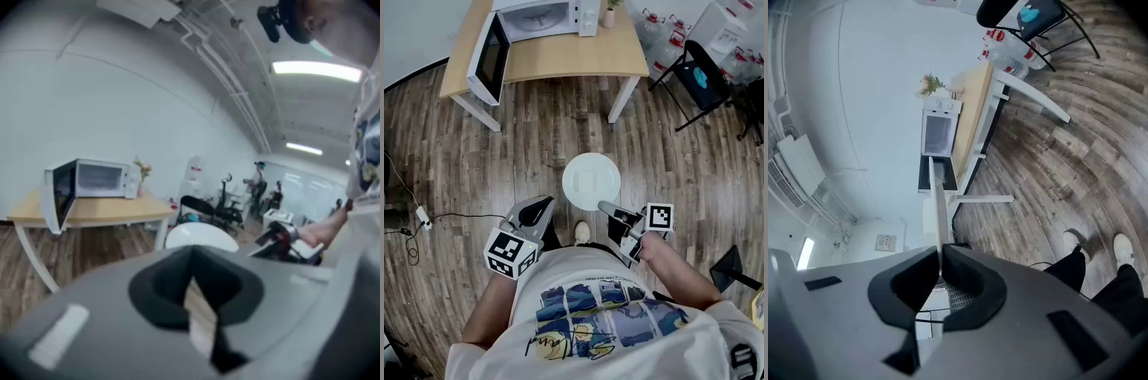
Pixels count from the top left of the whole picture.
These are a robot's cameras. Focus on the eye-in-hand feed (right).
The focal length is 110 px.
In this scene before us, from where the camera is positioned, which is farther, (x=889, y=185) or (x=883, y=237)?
(x=883, y=237)

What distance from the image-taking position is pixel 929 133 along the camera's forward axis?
753 millimetres

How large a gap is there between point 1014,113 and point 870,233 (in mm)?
3914

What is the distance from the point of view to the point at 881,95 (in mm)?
896

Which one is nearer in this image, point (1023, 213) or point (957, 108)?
point (957, 108)

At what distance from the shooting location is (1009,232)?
46.56 inches

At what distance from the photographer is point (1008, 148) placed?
1257mm

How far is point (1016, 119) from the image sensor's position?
1.085m

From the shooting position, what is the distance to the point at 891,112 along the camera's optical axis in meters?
1.077

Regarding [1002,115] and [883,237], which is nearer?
[1002,115]

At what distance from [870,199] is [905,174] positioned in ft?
3.991

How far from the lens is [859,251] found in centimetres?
198.1

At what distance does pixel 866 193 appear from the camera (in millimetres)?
1930

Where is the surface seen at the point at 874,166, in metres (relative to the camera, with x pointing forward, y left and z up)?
(1.557, 1.391, 0.403)

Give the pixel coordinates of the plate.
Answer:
[938, 199]

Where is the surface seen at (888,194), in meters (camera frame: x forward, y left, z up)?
(2.061, 1.437, -0.085)

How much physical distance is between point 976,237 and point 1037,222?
47.55 inches

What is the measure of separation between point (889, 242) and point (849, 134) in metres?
2.614
